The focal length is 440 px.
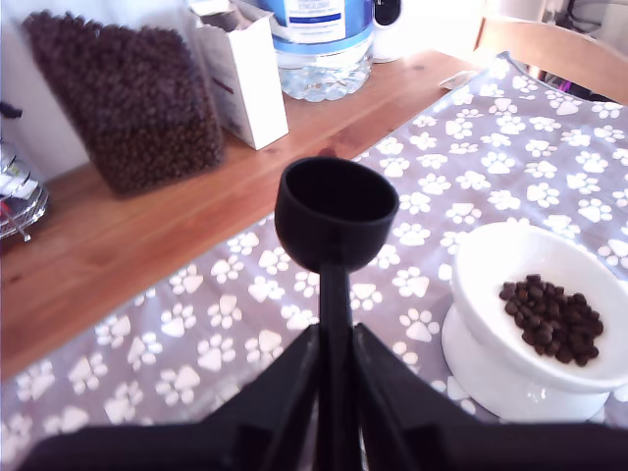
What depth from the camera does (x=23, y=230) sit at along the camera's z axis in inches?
19.57

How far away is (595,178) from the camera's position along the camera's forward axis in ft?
1.544

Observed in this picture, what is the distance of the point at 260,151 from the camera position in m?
0.564

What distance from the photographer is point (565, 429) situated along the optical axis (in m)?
0.056

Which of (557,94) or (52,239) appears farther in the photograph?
(557,94)

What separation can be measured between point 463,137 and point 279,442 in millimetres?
519

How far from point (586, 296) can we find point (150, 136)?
43.7 centimetres

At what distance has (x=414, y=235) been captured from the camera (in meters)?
0.439

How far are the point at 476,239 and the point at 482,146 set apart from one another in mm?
243

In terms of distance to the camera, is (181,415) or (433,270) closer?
(181,415)

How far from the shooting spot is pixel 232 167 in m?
0.547

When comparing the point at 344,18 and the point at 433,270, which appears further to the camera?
the point at 344,18

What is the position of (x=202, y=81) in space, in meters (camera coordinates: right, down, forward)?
(-0.128, -0.173, 0.484)

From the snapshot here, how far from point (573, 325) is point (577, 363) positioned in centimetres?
2.8

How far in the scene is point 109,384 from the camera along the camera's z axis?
356mm

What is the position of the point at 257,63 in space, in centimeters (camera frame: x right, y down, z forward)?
(-7.0, -19.7, 49.5)

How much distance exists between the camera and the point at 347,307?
0.436ft
